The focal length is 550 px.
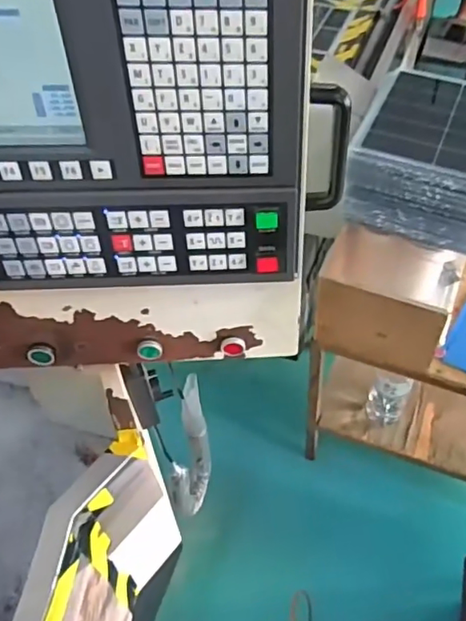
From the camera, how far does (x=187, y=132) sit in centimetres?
47.6

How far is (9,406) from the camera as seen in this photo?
1029 mm

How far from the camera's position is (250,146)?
48.1 centimetres

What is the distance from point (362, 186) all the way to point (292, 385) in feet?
2.276

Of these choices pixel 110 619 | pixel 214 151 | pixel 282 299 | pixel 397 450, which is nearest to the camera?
pixel 214 151

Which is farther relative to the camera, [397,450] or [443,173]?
[397,450]

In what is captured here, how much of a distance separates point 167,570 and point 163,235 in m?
1.140

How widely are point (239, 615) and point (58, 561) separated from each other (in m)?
1.010

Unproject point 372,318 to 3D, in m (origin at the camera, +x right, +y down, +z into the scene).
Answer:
(0.275, 0.017, 1.050)

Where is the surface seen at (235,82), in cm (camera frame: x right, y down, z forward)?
(0.4, -18.0, 45.0)

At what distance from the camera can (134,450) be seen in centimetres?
65.0

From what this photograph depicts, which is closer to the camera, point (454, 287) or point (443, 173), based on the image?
point (443, 173)

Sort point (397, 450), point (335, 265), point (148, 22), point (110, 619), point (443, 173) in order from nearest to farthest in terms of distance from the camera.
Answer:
point (148, 22), point (110, 619), point (443, 173), point (335, 265), point (397, 450)

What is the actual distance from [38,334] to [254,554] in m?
1.031

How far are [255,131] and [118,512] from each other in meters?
0.472

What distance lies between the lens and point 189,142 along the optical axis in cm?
48.1

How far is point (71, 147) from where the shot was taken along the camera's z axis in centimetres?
48.9

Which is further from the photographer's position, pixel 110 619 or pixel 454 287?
pixel 454 287

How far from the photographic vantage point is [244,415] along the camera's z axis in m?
1.527

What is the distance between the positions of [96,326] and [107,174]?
20.6 cm

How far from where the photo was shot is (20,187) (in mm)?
509

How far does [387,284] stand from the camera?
114.8 centimetres

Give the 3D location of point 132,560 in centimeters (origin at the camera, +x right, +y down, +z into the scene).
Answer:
(-15.7, 39.6, 85.8)
